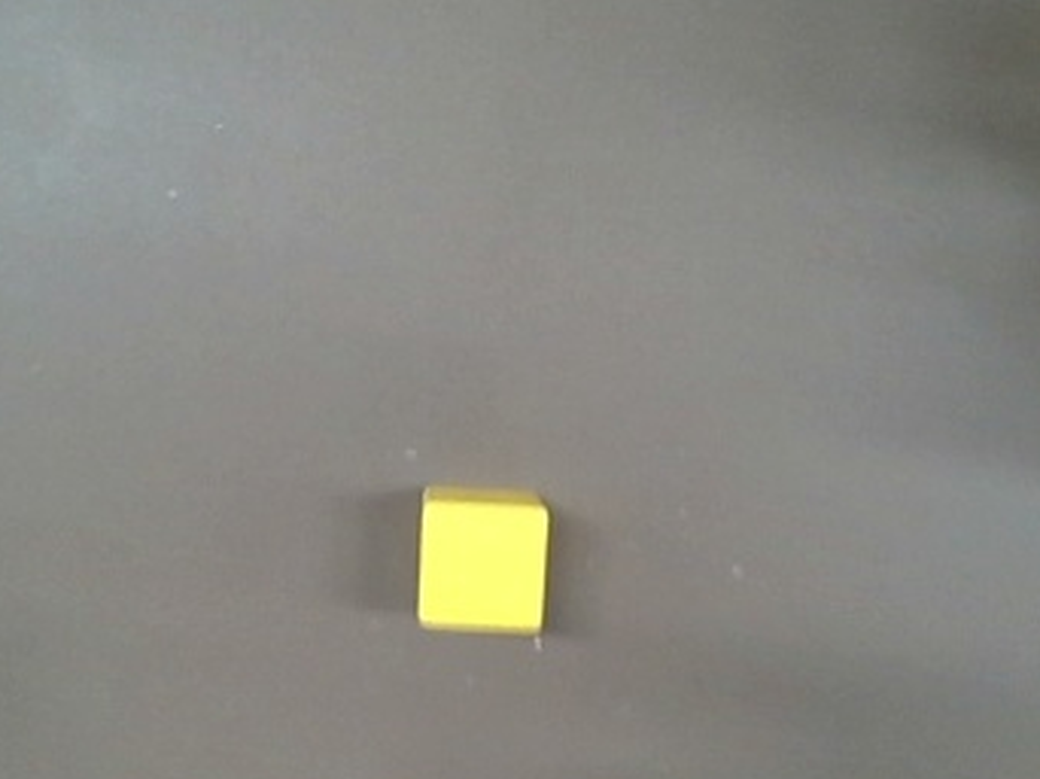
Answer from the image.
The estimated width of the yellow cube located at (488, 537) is 4.9 cm.
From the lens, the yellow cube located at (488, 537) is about 46.4 cm away.
